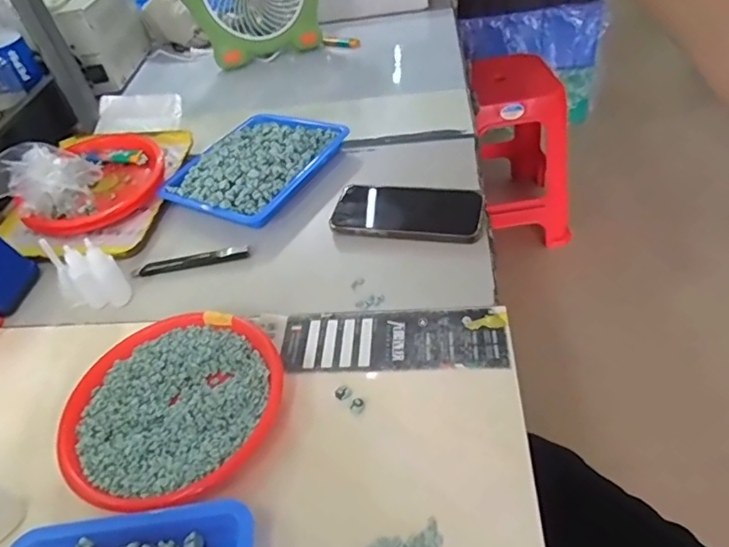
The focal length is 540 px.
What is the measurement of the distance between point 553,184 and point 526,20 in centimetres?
74.6

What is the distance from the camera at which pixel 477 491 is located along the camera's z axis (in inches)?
14.90

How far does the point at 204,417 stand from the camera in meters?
0.44

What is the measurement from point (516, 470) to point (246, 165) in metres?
0.46

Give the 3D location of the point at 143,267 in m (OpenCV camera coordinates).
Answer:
(-0.250, -0.007, 0.609)

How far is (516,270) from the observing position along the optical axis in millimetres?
1784

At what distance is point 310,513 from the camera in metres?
0.39

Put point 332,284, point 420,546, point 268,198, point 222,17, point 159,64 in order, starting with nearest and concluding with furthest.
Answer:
point 420,546 < point 332,284 < point 268,198 < point 222,17 < point 159,64

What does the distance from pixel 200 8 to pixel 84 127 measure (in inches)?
11.56

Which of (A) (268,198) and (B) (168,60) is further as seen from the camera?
(B) (168,60)

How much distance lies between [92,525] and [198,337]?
6.79 inches

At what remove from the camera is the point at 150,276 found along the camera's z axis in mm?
596

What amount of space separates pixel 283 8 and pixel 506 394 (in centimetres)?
86.1

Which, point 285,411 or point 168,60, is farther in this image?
point 168,60

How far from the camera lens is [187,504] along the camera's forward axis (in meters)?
0.38

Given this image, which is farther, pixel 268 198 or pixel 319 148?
pixel 319 148

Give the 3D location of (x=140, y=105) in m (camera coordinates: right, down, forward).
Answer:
(-0.353, -0.265, 0.847)

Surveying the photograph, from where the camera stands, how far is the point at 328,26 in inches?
44.55

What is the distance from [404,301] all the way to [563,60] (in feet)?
6.29

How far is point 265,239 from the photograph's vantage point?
24.07 inches

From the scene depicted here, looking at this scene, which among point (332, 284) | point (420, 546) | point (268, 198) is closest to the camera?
point (420, 546)

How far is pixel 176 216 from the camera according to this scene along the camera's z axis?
65.0cm

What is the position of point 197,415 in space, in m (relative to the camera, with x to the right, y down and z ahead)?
(-0.136, 0.115, 0.437)
